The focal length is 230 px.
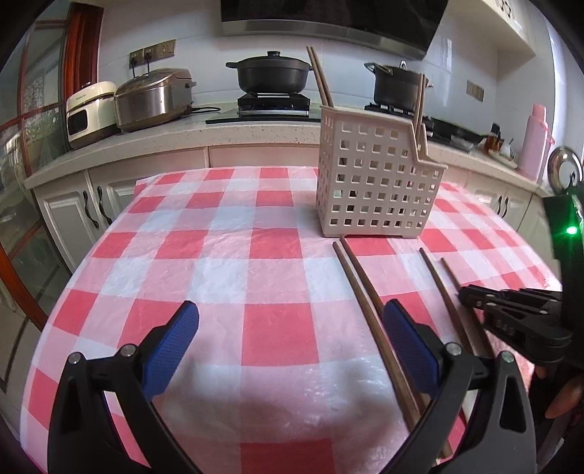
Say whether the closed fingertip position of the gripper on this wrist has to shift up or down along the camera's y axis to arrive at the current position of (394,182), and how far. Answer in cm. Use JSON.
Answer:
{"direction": "up", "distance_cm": 9.8}

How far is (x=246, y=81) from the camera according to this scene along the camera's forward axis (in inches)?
21.52

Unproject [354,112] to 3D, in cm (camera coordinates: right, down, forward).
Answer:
(5.8, -11.7, 17.8)

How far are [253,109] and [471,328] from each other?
0.690 metres

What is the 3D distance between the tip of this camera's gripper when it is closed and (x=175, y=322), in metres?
0.068

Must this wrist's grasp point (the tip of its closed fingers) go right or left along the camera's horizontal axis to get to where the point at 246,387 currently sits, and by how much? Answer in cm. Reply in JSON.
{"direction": "left", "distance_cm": 3.0}

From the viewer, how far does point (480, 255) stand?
0.821 ft

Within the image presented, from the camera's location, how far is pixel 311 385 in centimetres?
13.0

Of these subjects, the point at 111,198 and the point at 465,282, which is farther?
the point at 111,198

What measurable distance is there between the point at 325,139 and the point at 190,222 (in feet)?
0.664

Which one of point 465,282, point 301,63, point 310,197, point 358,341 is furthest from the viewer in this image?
point 301,63

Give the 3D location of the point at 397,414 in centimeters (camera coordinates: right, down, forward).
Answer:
(7.3, 11.9, 10.6)

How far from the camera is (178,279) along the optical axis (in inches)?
7.95

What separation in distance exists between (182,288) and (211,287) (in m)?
0.029

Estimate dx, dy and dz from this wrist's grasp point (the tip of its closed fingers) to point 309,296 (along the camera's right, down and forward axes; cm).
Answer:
(1.6, 1.6, 6.5)

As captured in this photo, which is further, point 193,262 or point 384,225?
point 384,225

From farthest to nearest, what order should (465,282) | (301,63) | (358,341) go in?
(301,63) → (465,282) → (358,341)

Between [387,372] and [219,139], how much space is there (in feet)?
1.533

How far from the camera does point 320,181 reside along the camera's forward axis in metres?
0.277

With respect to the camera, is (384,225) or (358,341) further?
(384,225)

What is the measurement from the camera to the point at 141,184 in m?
0.424

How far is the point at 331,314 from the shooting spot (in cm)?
18.0

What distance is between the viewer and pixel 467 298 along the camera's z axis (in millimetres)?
173

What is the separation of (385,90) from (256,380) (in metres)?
0.844

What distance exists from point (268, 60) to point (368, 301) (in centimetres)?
64.8

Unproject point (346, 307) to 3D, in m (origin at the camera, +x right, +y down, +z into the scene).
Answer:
(0.048, 0.059, 0.186)

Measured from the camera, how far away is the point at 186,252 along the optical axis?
23.5 cm
